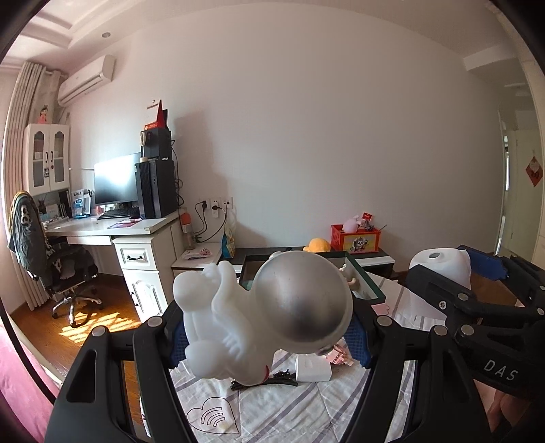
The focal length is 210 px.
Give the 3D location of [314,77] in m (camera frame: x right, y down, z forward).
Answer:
(0.361, -1.114, 1.285)

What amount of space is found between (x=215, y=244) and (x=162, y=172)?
0.627 m

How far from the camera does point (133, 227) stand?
1031 millimetres

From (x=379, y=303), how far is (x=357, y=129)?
1.449 m

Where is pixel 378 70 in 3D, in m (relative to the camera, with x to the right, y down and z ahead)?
(0.944, -1.315, 1.236)

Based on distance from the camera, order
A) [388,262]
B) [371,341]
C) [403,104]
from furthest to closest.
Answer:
1. [403,104]
2. [388,262]
3. [371,341]

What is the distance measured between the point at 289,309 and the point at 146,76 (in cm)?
203.9

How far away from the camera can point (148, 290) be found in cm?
109.4

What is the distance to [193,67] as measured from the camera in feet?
4.093

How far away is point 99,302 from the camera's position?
4.152 ft

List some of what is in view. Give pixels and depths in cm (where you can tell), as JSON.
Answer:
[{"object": "white charger block", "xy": [311, 369], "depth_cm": 23.4}, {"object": "dark hair clip", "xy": [282, 380], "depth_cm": 23.2}, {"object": "bed", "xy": [272, 409]}]

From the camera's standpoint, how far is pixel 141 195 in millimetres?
1134

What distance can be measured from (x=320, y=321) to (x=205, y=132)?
1567 millimetres

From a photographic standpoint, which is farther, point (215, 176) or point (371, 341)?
point (215, 176)

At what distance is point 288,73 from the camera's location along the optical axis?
127.9cm

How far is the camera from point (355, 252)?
1.373 m

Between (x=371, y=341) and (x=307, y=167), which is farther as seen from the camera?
(x=307, y=167)

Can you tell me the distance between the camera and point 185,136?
1.386 m
